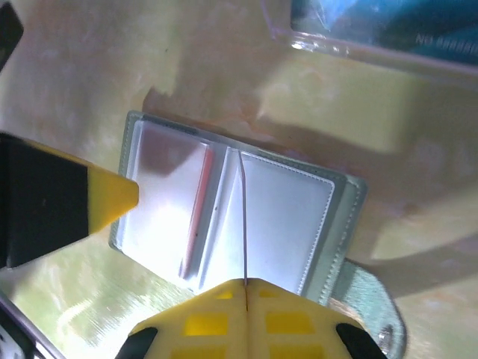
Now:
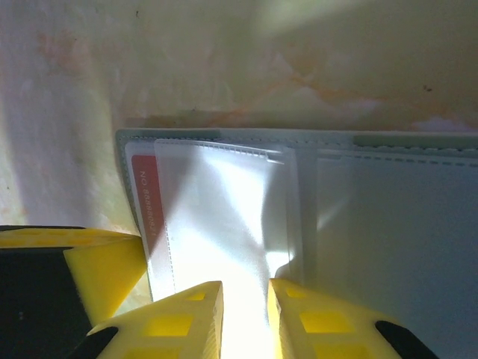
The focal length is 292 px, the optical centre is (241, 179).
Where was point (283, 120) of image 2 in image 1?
[231, 133]
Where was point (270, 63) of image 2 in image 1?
[232, 105]
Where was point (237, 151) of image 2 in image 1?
[205, 142]
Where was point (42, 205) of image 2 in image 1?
hidden
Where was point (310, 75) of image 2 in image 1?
[248, 117]
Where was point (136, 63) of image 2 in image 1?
[155, 76]
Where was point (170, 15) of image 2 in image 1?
[186, 60]
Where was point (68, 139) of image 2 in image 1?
[78, 104]
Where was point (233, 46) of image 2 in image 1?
[216, 90]
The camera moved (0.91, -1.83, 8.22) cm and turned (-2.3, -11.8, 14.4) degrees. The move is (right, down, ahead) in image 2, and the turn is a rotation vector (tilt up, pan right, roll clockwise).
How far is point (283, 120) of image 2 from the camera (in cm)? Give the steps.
In image 1: (231, 133)
Lens distortion: small
Corrected for the turn = (231, 133) rotated by (2.3, 11.8, -14.4) degrees = (278, 117)
Disparity in x = 278 - 283 = -5 px, too small to triangulate
Depth by eye ≈ 8.3 cm
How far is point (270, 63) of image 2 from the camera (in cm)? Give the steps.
In image 1: (232, 105)
Lens distortion: small
Corrected for the turn = (232, 105) rotated by (2.3, 11.8, -14.4) degrees = (272, 89)
Disparity in y = 89 - 63 = 26 px
Pixels from centre = 89 - 179 = -90 px
Depth = (focal length * move down - pixels from centre * move ahead) / disparity = (292 * (-1.83) - (-90) * 8.22) / 26 = (-534.36 - (-739.8)) / 26 = 205.44 / 26 = 7.9 cm
